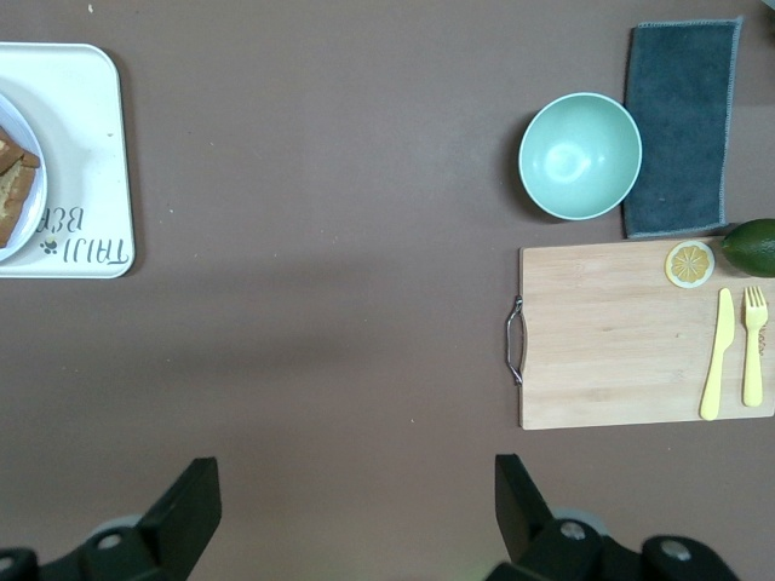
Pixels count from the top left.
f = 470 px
how wide is the lemon slice near <690, 263>, more than 30 millimetres? (Y/N) Answer: Y
What distance separates the tray near <63, 87> from the camera? Spell it out. Answer: five hundred thirty-five millimetres
What's the length of the vector from the tray near <63, 87> to the cutting board near <618, 350>? Spell it out. Answer: seven hundred thirty-one millimetres
